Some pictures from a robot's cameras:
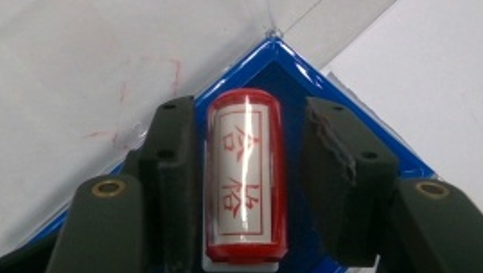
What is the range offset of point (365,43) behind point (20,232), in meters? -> 0.037 meters.
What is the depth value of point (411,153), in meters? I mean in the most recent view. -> 0.147 meters.
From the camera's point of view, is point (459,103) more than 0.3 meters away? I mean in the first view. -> No.
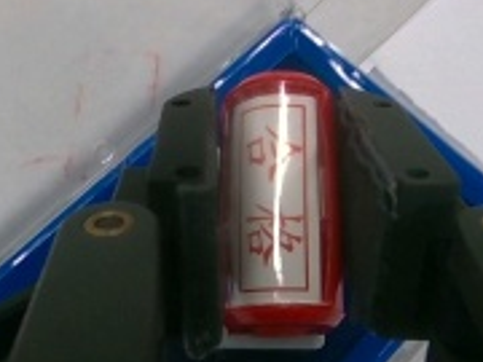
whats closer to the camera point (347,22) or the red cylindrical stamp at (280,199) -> The red cylindrical stamp at (280,199).
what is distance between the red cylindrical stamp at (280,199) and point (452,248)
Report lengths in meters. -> 0.032 meters.
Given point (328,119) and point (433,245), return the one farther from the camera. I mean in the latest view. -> Point (328,119).
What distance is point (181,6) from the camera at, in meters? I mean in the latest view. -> 0.188 meters.
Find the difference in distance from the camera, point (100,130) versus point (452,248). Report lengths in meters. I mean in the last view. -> 0.092 meters.
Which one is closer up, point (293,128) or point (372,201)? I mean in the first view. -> Point (372,201).
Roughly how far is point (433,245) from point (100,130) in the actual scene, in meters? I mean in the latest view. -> 0.115 meters.
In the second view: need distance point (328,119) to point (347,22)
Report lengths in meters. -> 0.086 meters.
